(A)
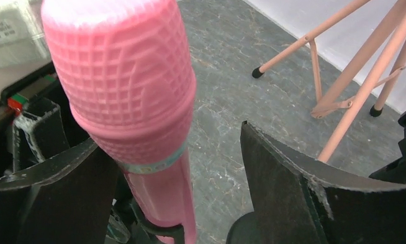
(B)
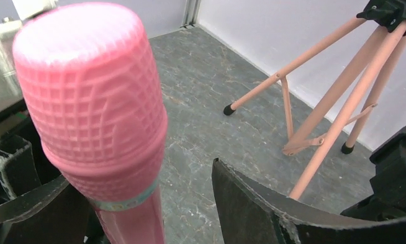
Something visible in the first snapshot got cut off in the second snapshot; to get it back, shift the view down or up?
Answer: down
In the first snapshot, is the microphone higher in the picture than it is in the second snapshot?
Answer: yes
